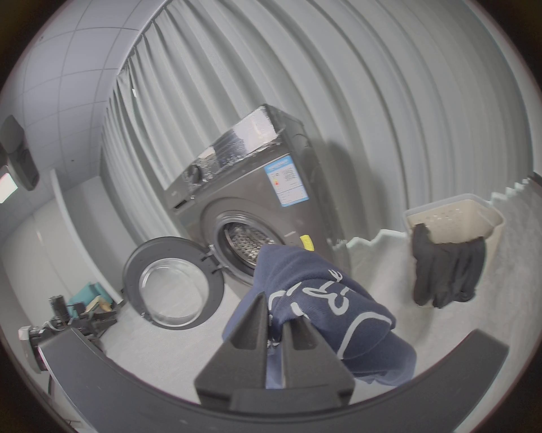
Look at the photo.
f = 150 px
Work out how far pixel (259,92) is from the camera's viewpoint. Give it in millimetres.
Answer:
around 736 mm
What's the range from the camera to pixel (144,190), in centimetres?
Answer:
around 140.4 cm
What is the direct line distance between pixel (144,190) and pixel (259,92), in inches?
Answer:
around 65.3 in
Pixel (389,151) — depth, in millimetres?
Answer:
around 626 mm
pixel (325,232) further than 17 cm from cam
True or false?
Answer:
true
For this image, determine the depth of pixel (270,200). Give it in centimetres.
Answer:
around 38.6 cm
